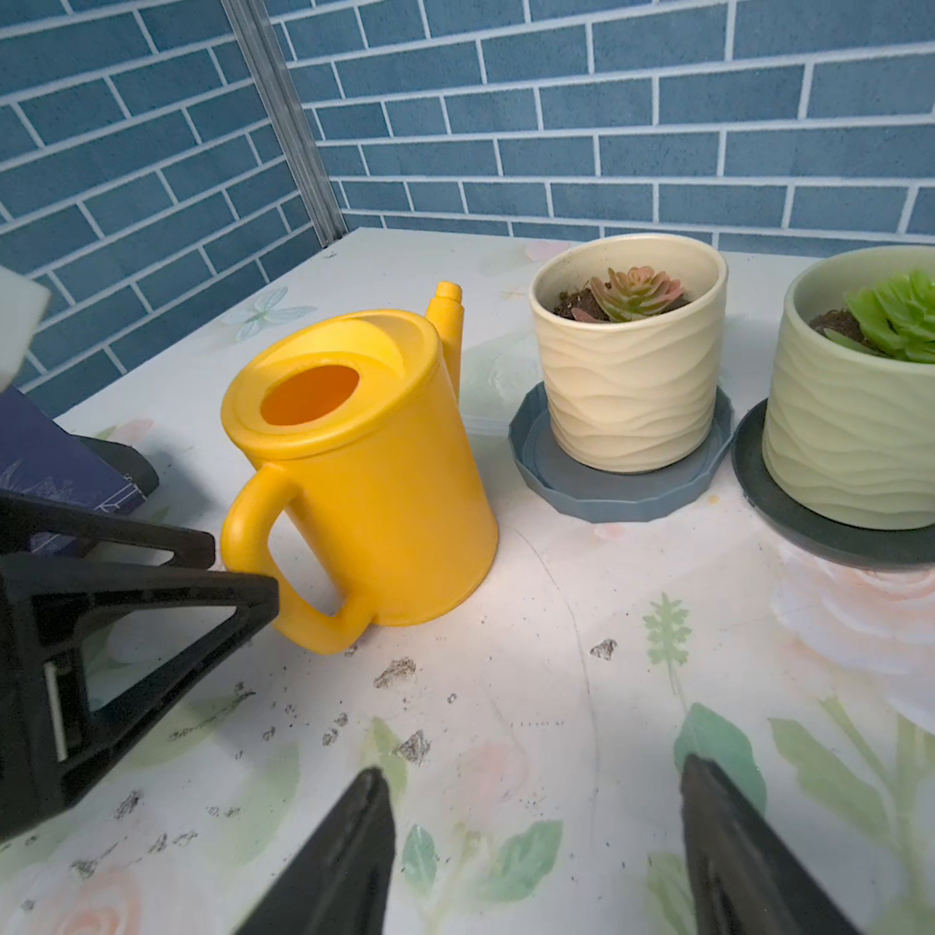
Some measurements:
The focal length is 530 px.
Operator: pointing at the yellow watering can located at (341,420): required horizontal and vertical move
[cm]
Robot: 7 centimetres to the left, 2 centimetres up.
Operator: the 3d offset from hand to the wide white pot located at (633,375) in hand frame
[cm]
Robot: 5 centimetres to the right, 1 centimetre up, 20 centimetres forward.
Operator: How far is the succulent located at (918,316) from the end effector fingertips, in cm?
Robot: 25 centimetres.
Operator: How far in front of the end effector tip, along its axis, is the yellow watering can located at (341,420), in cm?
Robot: 12 centimetres.
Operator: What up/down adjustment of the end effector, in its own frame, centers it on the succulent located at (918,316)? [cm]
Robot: The up/down offset of the succulent located at (918,316) from the tool axis, in the gripper's frame, is 5 centimetres up.
